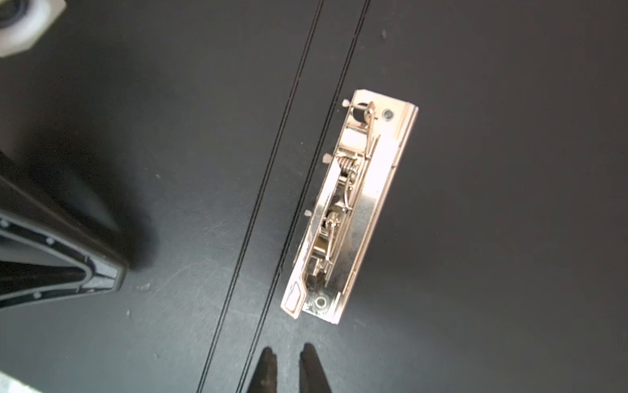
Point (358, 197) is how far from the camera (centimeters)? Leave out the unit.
12.5
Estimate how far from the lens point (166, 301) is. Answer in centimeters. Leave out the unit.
13.4
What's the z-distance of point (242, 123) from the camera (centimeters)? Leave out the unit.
12.9
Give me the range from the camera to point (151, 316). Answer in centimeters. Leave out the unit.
13.4
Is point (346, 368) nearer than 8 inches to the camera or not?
Yes.
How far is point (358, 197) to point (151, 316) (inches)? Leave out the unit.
4.8
